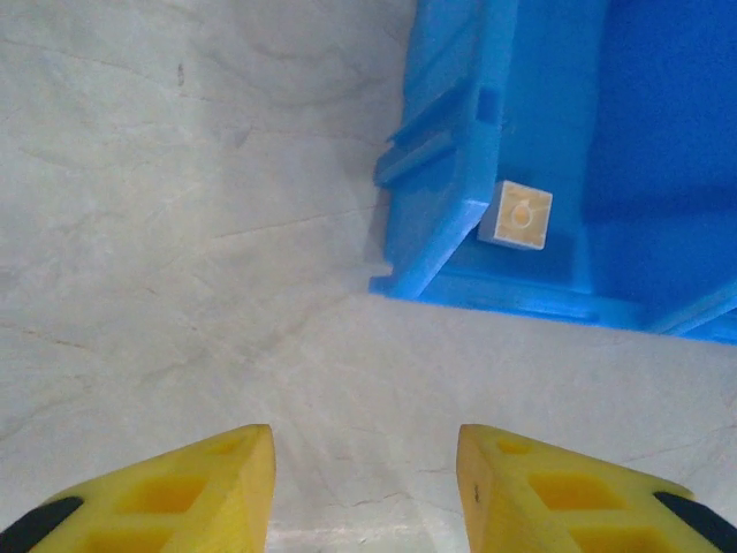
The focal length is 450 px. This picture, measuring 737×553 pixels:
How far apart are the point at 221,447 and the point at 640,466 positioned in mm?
327

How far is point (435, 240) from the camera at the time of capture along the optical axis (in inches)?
6.36

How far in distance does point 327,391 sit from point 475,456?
17.2cm

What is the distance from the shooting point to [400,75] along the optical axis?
0.254 meters

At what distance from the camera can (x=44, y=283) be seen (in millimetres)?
207

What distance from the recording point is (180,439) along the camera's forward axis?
224mm

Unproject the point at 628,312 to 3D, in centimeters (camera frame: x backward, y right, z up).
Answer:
(-22.9, 13.6, -1.8)

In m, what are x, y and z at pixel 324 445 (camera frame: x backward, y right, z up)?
(-0.244, -0.020, -0.091)

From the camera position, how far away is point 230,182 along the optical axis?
0.752ft

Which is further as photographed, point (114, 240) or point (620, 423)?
point (620, 423)

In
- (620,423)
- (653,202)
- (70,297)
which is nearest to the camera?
(70,297)

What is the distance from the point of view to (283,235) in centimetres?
23.7

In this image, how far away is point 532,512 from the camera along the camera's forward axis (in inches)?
2.38

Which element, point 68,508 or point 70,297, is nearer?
point 68,508

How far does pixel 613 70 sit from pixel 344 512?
0.307 meters

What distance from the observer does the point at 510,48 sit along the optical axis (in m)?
0.146

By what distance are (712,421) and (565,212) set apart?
19.6cm

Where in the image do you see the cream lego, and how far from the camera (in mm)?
(516, 216), 247 mm
